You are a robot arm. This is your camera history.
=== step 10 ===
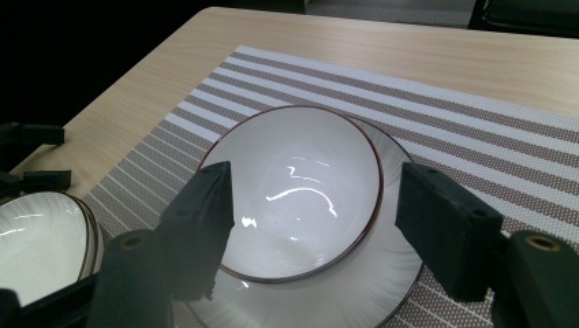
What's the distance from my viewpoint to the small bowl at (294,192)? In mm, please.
Approximately 241 mm.
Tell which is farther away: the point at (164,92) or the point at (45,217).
The point at (164,92).
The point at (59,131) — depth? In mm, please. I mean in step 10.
Approximately 371 mm.
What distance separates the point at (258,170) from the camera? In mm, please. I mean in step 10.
Approximately 217 mm.
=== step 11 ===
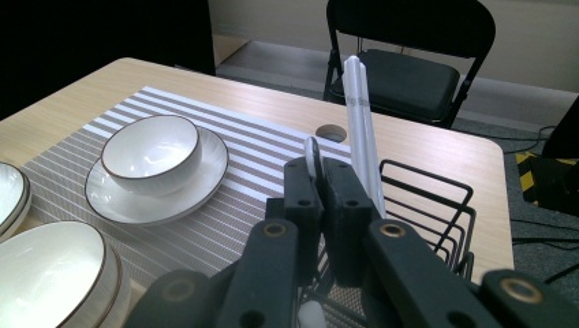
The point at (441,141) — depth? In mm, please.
Approximately 460 mm.
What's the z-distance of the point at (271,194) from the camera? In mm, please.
Approximately 391 mm.
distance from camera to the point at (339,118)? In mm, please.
Approximately 510 mm.
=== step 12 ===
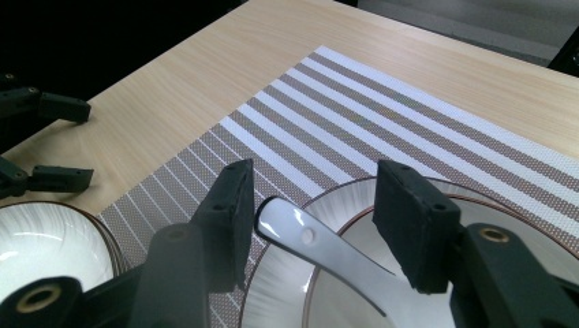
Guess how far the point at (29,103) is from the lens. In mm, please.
Approximately 279 mm.
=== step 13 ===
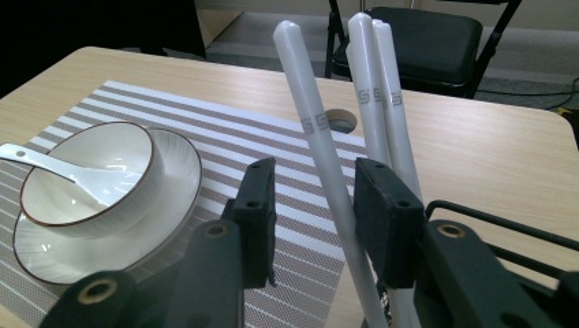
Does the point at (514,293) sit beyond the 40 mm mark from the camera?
Yes.
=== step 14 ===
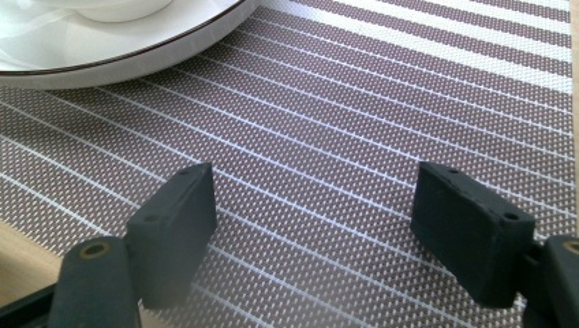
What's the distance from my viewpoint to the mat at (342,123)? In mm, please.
Approximately 126 mm.
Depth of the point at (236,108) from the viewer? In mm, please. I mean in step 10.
Approximately 333 mm.
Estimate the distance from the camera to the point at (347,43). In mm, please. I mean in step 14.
Approximately 152 mm.
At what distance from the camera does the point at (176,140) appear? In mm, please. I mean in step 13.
Approximately 335 mm.
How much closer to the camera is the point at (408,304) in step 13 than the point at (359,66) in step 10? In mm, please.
231 mm.
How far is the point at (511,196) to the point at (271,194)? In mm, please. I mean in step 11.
Approximately 1242 mm.
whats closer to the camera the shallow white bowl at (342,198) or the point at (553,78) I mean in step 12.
The shallow white bowl at (342,198).
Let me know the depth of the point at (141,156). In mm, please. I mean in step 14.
Approximately 119 mm.
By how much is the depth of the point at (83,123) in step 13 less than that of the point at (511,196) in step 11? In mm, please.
780 mm.
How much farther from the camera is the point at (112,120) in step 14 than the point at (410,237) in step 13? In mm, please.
55 mm.
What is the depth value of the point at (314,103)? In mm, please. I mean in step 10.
Approximately 307 mm.
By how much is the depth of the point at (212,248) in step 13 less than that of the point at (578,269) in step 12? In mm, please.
46 mm.
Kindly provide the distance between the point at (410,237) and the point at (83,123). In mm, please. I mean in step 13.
Approximately 483 mm.
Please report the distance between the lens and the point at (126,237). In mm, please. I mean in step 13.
Approximately 288 mm.
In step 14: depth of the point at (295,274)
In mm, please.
Approximately 96 mm.
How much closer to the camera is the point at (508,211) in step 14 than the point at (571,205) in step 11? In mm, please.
1050 mm.
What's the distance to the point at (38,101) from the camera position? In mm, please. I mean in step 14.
Approximately 134 mm.
